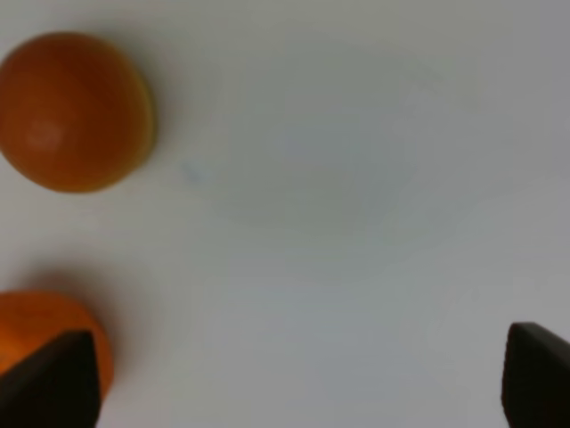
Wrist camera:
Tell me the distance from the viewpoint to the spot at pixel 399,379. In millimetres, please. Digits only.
282

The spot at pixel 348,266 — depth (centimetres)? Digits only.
27.5

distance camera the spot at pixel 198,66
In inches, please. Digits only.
10.4

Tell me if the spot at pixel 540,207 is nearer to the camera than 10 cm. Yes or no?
No.

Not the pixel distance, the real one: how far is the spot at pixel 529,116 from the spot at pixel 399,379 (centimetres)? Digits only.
14.5

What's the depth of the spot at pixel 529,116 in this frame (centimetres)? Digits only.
26.2

